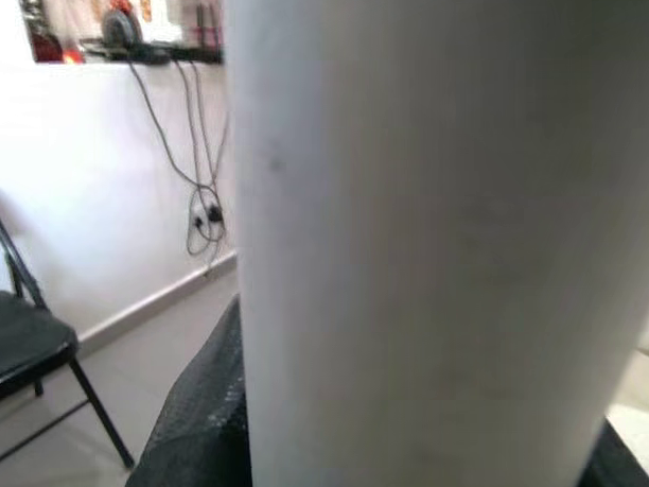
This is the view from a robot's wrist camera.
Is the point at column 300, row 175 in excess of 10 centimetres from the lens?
no
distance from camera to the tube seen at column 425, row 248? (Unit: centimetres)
Its depth is about 5.4 centimetres.
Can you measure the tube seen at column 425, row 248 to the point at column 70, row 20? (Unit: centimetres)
133.1 centimetres or so.
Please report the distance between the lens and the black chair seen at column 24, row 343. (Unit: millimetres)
Roughly 834 millimetres.
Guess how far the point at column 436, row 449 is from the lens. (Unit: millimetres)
65 millimetres or so.
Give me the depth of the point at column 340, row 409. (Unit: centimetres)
I'd estimate 6.5 centimetres.
